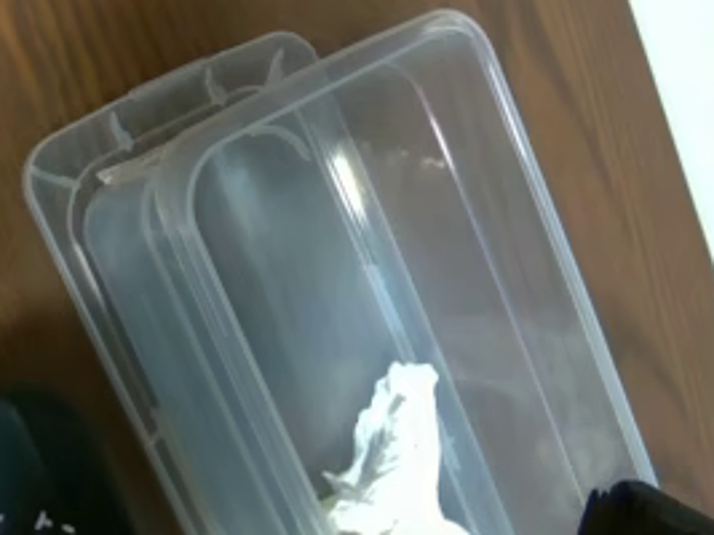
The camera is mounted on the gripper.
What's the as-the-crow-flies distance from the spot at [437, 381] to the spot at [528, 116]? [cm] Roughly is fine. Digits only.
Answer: 15
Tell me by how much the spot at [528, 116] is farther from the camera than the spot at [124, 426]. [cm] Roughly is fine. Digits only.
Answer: 14
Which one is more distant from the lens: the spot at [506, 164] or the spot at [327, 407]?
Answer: spot at [327, 407]
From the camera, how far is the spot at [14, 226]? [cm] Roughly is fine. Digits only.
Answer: 29
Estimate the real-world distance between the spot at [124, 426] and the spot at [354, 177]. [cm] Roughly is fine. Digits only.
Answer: 15
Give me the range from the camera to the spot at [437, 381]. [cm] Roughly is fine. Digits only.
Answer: 40
